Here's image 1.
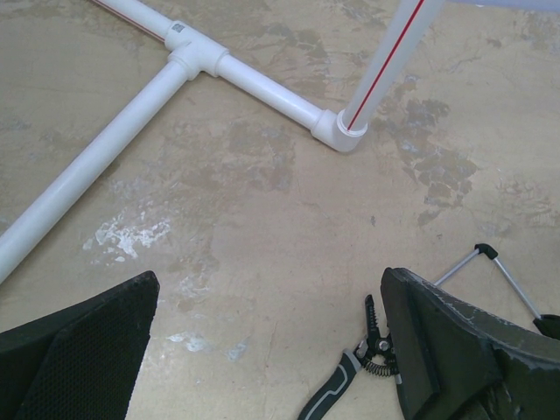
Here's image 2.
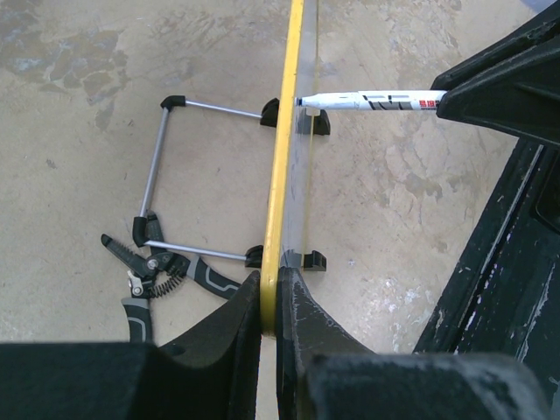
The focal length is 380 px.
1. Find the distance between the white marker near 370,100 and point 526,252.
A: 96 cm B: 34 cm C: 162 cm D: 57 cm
B
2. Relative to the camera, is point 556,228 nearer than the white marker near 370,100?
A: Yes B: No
B
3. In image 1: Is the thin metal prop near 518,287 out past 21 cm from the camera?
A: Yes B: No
A
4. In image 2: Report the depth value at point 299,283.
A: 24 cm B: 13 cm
B
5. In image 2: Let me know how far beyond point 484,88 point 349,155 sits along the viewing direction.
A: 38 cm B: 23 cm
B
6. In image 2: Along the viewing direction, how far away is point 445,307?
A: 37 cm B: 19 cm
A
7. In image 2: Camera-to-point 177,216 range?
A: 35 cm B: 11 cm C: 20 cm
A
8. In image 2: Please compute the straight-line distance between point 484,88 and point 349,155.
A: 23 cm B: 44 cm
A
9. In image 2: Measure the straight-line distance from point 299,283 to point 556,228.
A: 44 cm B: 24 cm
A
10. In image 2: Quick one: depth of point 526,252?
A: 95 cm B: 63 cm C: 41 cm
C
